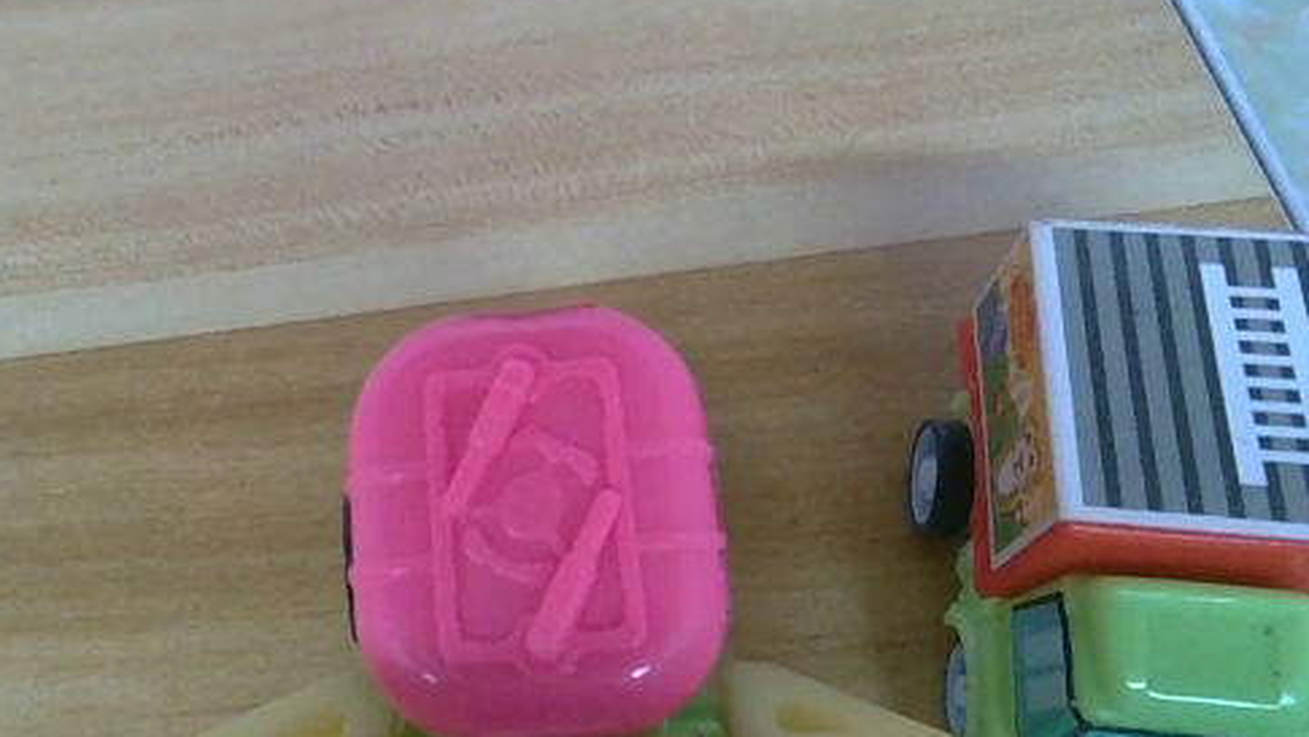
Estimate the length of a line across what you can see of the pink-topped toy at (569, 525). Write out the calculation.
True span ≈ 2.4 cm
Endpoints: (351, 546), (717, 512)
Apparent span = √((717 − 351)² + (546 − 512)²) = 368 px
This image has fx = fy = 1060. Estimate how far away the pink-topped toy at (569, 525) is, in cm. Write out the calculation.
Depth = focal length × true span ÷ apparent span = 1060 × 2.4 ÷ 368 = 6.9 cm
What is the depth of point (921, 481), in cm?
11.6
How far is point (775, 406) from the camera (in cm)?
12.9
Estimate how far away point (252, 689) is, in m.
0.118
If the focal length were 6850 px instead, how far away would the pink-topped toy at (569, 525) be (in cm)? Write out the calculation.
Depth = focal length × true span ÷ apparent span = 6850 × 2.4 ÷ 368 = 44.7 cm
